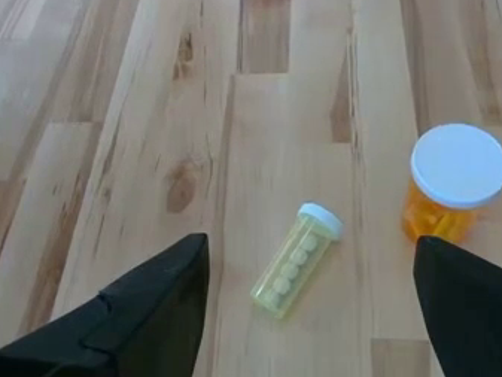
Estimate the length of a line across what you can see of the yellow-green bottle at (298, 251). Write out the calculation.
Physical size ~ 6.5 cm
Edges: (261, 305), (328, 210)
Apparent size = sqrt((328 - 261)**2 + (305 - 210)**2) = 116 px
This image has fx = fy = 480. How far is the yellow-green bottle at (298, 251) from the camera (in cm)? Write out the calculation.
Depth = focal length * physical size / apparent size = 480 * 6.5 / 116 = 26.9 cm
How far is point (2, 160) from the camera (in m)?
0.338
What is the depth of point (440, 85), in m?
0.340
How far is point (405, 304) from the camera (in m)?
0.265
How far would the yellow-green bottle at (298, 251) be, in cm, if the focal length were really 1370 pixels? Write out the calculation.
Depth = focal length * physical size / apparent size = 1370 * 6.5 / 116 = 76.8 cm
